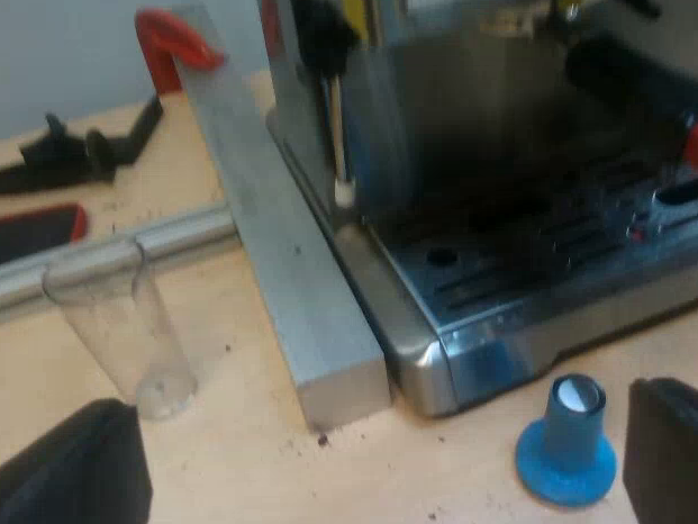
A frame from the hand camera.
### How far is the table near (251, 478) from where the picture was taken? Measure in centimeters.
38.0 cm from the camera.

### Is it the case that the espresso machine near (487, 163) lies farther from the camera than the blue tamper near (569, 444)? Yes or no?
yes

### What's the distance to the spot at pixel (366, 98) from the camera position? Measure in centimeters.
Approximately 40.0 cm.

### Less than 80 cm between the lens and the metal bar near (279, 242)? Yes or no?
yes

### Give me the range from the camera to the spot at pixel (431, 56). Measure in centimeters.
I'd say 39.9 cm.

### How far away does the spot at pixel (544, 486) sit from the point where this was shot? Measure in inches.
Its depth is about 13.4 in.

